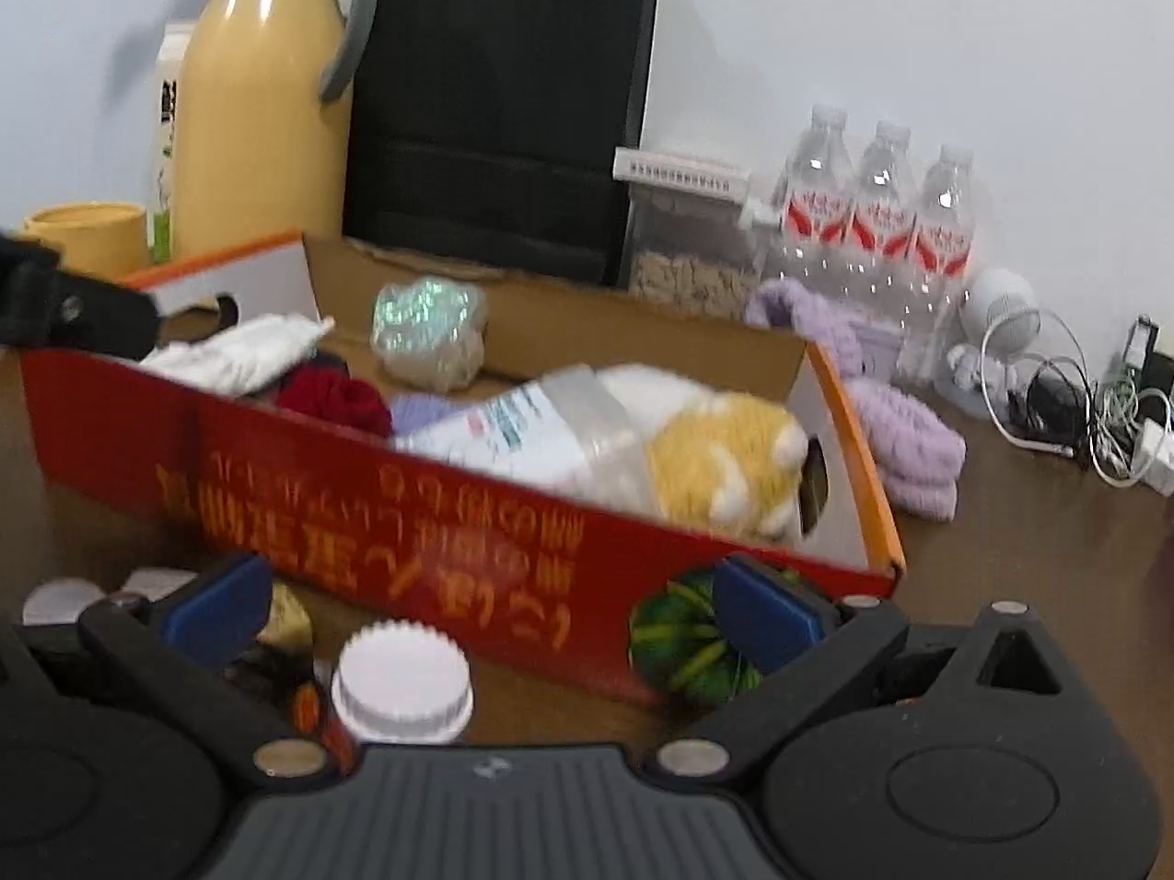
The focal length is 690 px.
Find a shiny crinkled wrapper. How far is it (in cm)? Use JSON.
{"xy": [429, 323], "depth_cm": 37.4}
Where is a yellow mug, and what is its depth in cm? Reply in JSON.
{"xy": [97, 236], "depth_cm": 40.5}
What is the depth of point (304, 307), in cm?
44.0
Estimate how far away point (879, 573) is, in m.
0.159
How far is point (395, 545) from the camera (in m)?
0.202
